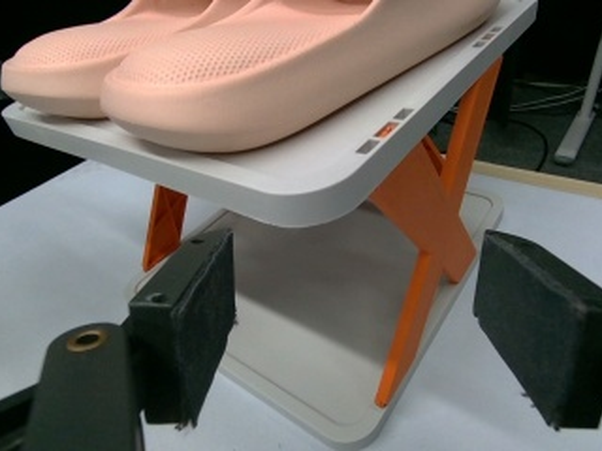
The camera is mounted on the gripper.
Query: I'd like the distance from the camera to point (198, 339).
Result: Its depth is about 78 mm.
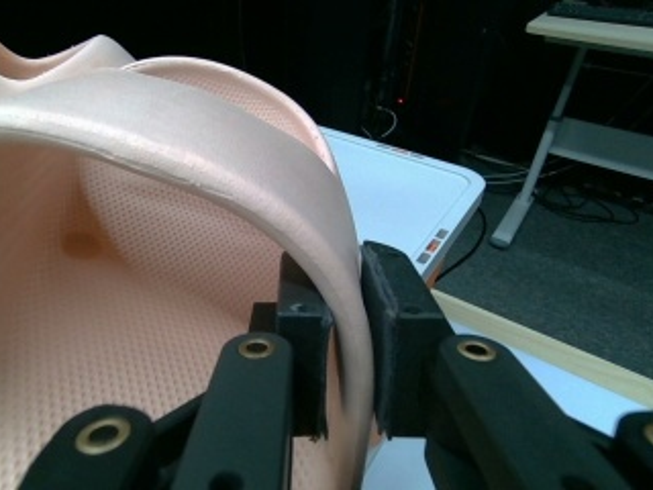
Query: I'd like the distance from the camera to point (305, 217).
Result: Its depth is about 82 mm.
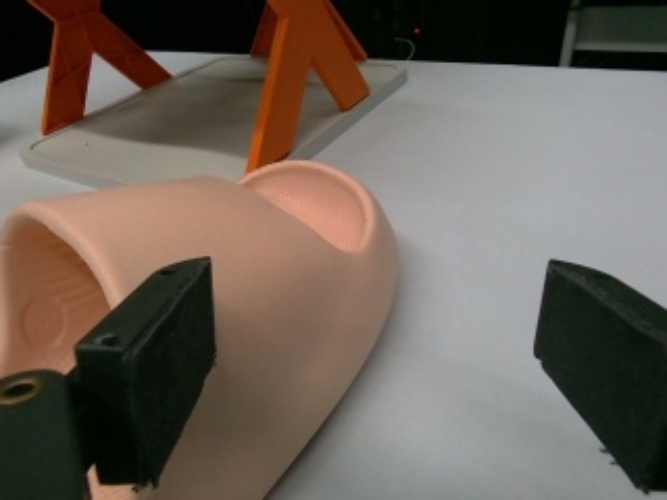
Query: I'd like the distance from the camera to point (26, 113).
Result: Its depth is about 480 mm.
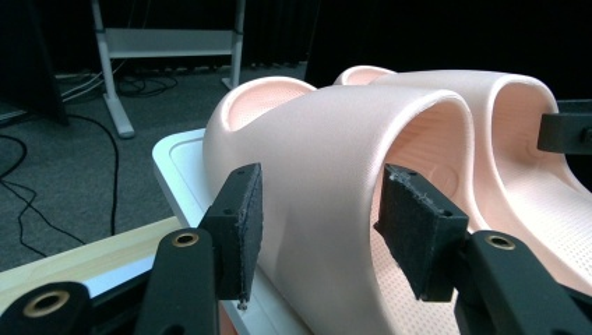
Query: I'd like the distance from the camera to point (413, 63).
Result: Its depth is about 1279 mm.
